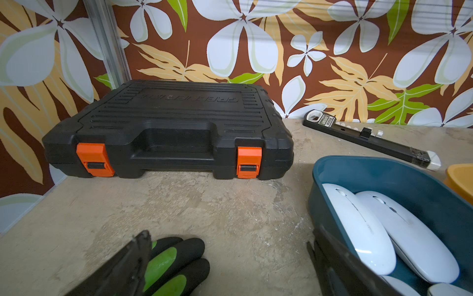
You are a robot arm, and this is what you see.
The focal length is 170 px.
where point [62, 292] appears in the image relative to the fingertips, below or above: Below
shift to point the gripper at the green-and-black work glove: Left 5.6 centimeters and down 8.8 centimeters
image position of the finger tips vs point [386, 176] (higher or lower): Lower
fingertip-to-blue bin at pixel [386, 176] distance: 25.8 centimeters
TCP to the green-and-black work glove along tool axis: 3.1 centimeters
